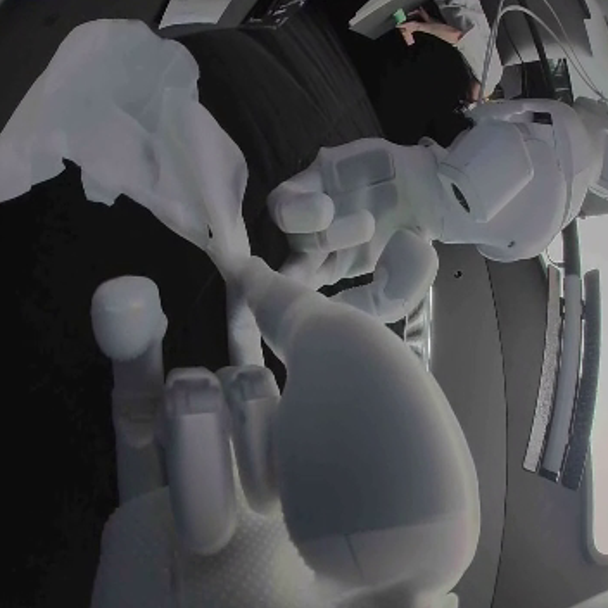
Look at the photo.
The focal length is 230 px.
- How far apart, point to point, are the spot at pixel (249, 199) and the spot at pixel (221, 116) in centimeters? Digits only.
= 25.5
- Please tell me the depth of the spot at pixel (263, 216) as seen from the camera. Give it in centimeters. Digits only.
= 78.3
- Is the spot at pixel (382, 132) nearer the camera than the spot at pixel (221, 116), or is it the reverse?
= spot at pixel (221, 116)
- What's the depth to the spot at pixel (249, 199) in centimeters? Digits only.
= 74.0
